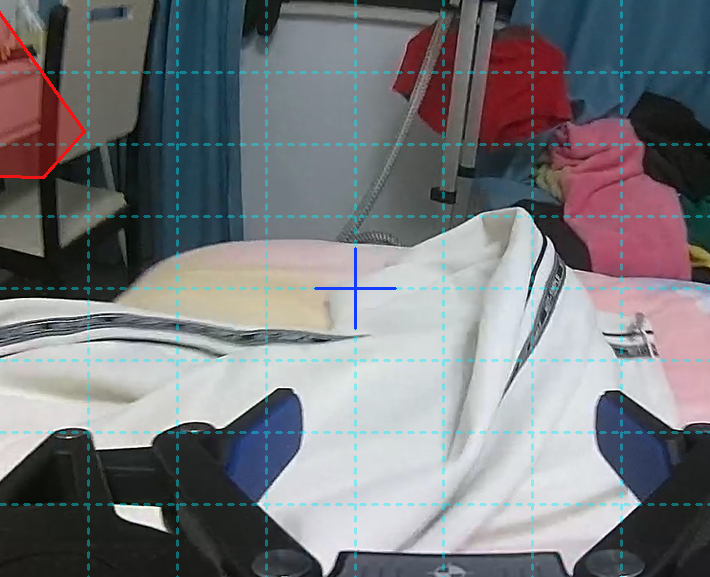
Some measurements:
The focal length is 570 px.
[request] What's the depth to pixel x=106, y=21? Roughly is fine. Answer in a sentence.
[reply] The camera is 3 ft from pixel x=106, y=21.
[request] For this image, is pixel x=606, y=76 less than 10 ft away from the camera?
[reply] yes
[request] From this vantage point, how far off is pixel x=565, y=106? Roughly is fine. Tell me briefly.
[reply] 4 ft or so.
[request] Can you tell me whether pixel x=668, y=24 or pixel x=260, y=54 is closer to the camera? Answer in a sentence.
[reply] That's pixel x=668, y=24.
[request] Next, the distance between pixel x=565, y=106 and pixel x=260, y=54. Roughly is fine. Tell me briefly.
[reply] Around 3 ft.
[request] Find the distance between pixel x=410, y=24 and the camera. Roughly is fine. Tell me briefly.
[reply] Roughly 5 ft.
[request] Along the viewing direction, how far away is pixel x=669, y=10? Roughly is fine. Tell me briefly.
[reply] 4 ft or so.
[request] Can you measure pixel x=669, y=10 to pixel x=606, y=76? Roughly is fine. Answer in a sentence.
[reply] My estimate is 1 ft.
